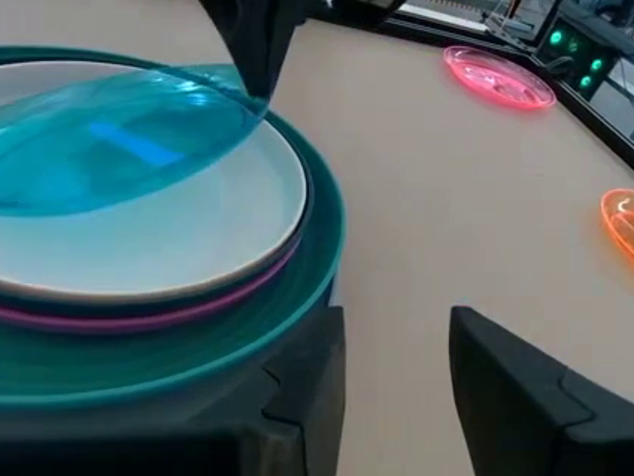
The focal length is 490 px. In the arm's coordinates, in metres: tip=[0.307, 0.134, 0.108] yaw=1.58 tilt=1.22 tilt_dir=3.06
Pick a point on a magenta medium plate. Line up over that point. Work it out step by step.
Magenta medium plate: pixel (100, 314)
Going straight down, the gripper lands: below the image
Gap right in the image ≈ -0.091 m
Gap up in the image ≈ 0.052 m
Image right, in the arm's axes = (cos(yaw), sin(yaw)) = (cos(1.58), sin(1.58)) = (-0.009, 1.000)
Image up, in the arm's axes = (-sin(yaw), cos(yaw)) = (-1.000, -0.009)
Move = gap right × image right + gap up × image up = -0.091 × (-0.009, 1.000) + 0.052 × (-1.000, -0.009) = (-0.051, -0.091) m
New position = tip + move = (0.307, 0.134) + (-0.051, -0.091) = (0.256, 0.043) m
Distance to move = √((-0.051)² + (-0.091)²) = 0.104 m
Lined up already (within 0.02 m)? 0.104 ≥ 0.02, so no
